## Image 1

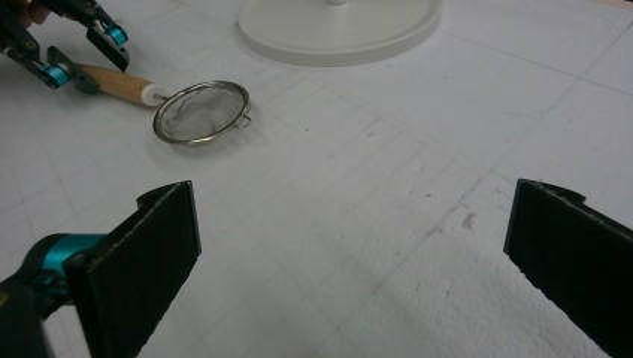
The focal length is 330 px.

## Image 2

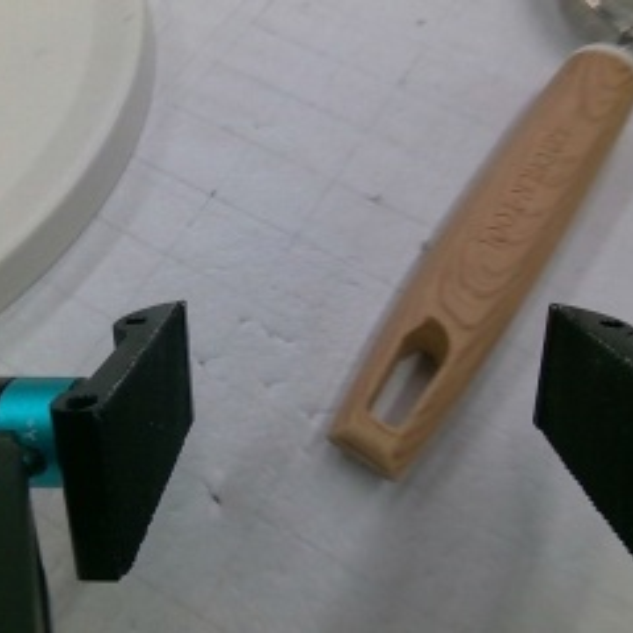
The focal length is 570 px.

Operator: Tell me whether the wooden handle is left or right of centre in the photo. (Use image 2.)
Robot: Right
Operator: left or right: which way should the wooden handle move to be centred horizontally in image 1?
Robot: Right
